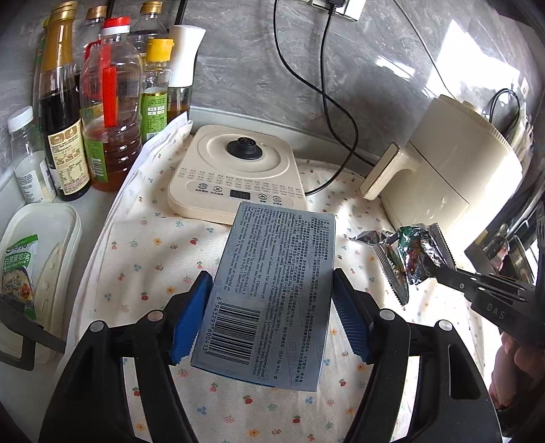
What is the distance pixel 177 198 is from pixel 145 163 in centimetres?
8.7

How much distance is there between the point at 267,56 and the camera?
0.956 feet

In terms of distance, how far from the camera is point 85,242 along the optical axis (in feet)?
0.555

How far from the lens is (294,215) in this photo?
0.137 metres

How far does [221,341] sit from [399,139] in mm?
509

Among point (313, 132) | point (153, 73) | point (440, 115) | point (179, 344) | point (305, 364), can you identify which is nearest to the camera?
point (179, 344)

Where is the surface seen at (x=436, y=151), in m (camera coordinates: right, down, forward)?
(0.252, -0.105, 0.248)

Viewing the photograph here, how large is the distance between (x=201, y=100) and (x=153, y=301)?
349mm

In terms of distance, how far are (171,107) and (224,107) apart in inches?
4.41

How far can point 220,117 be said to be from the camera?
1.188 ft

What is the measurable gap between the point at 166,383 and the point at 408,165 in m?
0.375

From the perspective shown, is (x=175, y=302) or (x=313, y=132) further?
(x=313, y=132)

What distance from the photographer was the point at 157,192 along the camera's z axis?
0.788 feet

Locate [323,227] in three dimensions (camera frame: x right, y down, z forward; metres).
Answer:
(0.032, 0.004, 0.136)

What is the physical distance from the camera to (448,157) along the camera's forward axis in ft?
0.751

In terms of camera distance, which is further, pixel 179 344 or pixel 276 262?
pixel 276 262

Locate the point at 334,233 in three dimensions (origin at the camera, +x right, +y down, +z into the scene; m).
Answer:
(0.039, 0.007, 0.134)

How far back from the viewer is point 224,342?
0.090 meters

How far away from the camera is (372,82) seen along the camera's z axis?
0.322m

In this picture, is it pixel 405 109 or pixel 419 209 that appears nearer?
pixel 419 209

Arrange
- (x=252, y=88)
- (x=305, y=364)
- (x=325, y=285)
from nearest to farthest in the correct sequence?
(x=305, y=364) < (x=325, y=285) < (x=252, y=88)

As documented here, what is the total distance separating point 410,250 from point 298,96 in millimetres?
317

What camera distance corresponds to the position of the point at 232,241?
0.402 ft
